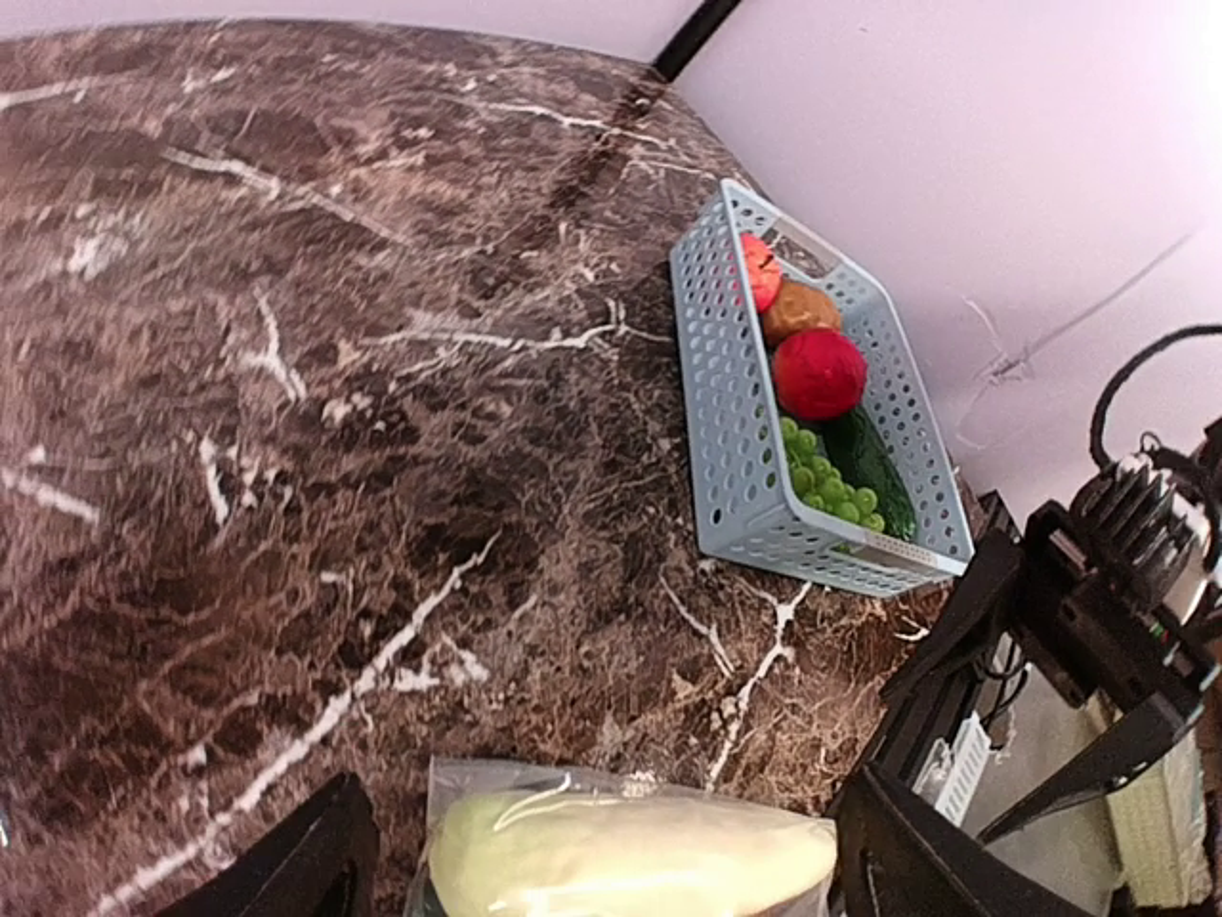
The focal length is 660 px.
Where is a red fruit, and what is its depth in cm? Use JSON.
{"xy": [816, 363], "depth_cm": 44.9}
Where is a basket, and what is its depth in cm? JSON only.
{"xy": [753, 520], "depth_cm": 34.1}
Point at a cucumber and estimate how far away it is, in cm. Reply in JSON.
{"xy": [854, 447], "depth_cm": 48.3}
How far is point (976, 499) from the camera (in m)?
0.731
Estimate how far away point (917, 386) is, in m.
0.496
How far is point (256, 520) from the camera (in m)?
0.250
